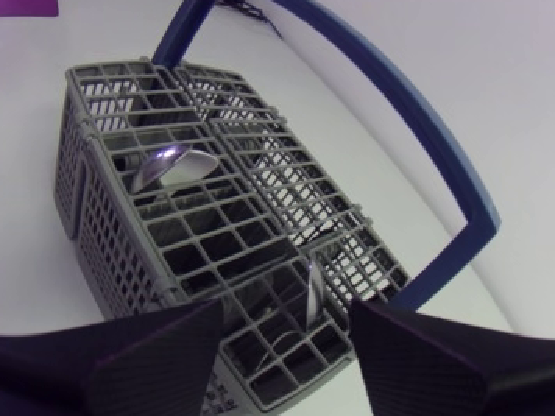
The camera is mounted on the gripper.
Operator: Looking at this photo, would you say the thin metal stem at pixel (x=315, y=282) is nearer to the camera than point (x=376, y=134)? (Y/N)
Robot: Y
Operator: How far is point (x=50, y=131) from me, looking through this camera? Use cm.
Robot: Around 29.0 cm.
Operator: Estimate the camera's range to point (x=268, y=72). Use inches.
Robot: The camera is 25.2 in from point (x=268, y=72).
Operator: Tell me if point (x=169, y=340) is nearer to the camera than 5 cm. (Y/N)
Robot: N
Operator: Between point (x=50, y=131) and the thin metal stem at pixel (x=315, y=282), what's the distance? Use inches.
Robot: approx 11.5 in
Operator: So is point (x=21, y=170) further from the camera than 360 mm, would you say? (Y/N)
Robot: N
